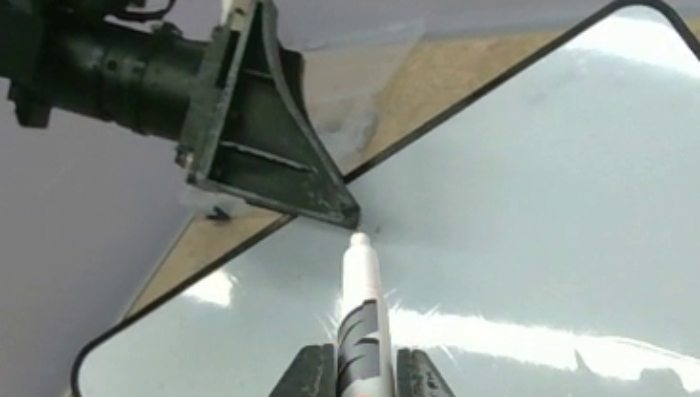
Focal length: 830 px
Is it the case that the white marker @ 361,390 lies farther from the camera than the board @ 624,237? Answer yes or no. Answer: no
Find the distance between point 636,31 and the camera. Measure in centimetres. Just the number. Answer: 44.0
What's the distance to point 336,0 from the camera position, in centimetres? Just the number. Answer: 96.5
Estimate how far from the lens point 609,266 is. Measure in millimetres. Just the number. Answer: 426
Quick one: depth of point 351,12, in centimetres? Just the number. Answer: 96.8
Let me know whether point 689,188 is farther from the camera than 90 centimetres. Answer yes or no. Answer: no
